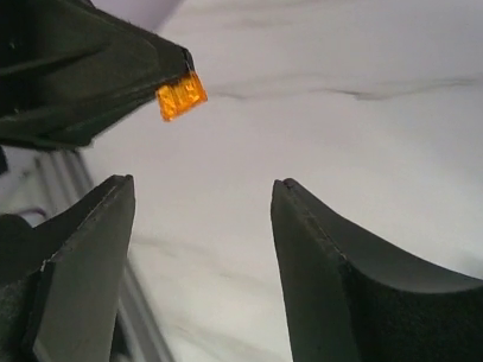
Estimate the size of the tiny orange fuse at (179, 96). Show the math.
Real span ≈ 1.7 cm
Edge pixels: (161, 106), (200, 85)
Span in pixels = √((200 − 161)² + (106 − 85)²) = 44 px
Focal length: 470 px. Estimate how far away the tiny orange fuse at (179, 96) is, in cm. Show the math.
Distance from the camera = focal length × real span ÷ span in pixels = 470 × 1.7 ÷ 44 = 18.2 cm
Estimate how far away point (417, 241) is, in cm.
31.4
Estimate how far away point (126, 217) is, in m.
0.134
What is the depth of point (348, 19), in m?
0.460
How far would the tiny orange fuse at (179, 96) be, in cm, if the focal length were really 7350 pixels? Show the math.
Distance from the camera = focal length × real span ÷ span in pixels = 7350 × 1.7 ÷ 44 = 284.0 cm
